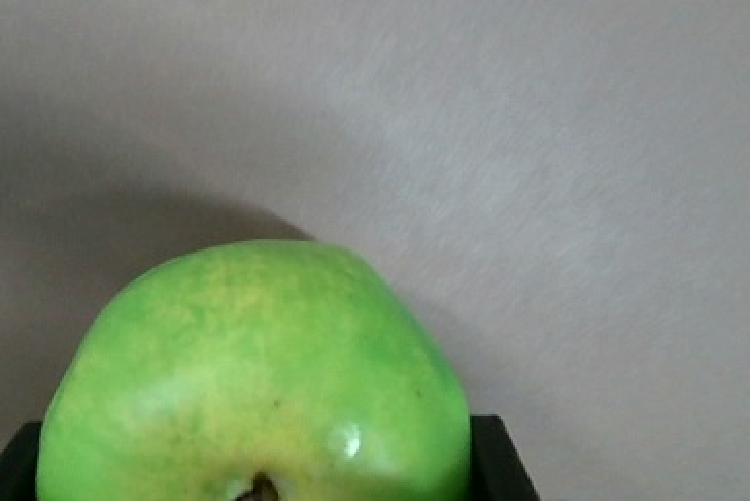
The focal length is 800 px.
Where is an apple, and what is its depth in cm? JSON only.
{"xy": [254, 460], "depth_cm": 11.2}
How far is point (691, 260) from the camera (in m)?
0.198
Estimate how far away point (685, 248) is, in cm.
19.8
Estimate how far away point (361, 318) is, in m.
0.124
